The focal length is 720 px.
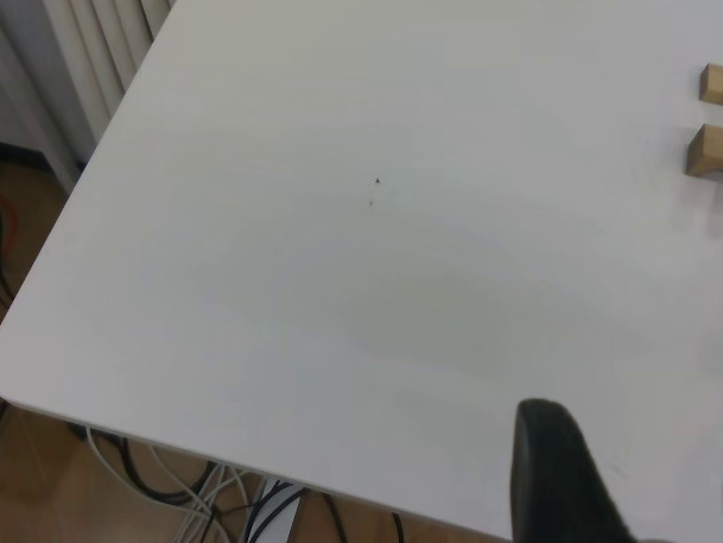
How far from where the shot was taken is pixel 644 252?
0.53 meters

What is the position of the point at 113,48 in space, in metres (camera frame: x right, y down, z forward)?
(-0.287, -0.259, 0.861)

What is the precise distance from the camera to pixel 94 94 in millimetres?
951

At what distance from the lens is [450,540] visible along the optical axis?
4.195 ft

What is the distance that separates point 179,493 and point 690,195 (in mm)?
1079

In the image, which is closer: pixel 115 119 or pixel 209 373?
pixel 209 373

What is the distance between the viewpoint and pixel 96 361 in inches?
19.21

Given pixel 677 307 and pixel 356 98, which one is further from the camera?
pixel 356 98

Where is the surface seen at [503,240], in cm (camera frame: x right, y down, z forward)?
(10.4, -2.3, 53.2)

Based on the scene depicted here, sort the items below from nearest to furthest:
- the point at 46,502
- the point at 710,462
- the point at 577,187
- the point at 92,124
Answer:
the point at 710,462, the point at 577,187, the point at 92,124, the point at 46,502

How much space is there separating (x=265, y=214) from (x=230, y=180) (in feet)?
0.14

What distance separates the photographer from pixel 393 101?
0.59 metres

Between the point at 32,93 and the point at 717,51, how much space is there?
3.581 ft

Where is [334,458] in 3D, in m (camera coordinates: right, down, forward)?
(-0.017, 0.118, 0.456)

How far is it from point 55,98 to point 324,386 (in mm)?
1028

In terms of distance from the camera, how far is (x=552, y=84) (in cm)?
60.1

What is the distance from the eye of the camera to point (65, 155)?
1.43 meters

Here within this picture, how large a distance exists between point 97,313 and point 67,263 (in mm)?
48

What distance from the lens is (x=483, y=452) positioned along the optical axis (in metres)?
0.46

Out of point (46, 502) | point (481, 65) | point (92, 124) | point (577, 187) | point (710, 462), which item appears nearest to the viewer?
point (710, 462)

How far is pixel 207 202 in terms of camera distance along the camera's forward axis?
0.55 meters

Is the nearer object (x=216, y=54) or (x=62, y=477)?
(x=216, y=54)

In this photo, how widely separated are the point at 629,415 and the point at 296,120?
13.05 inches
